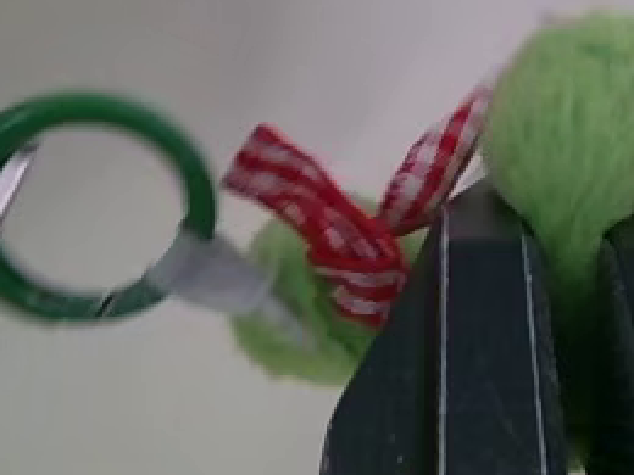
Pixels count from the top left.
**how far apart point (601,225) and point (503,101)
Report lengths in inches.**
about 0.6 inches

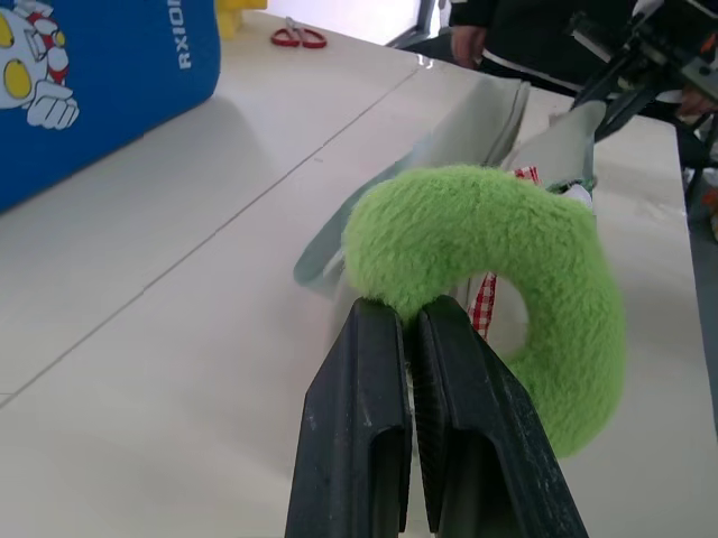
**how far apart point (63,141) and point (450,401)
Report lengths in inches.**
about 17.1 inches

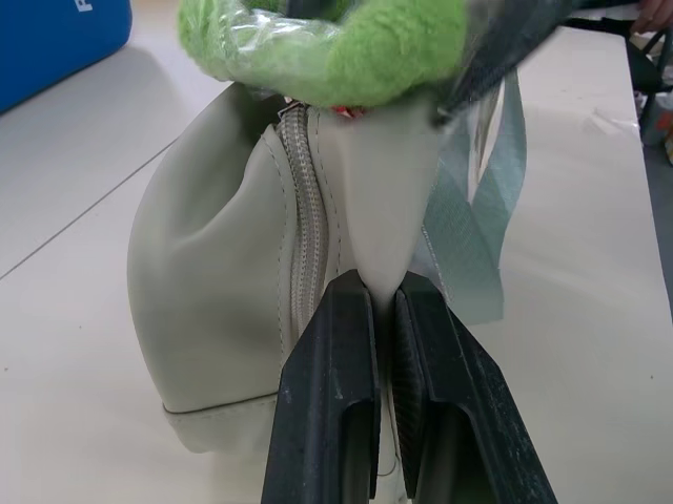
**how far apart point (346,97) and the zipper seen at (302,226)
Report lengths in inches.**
about 1.3 inches

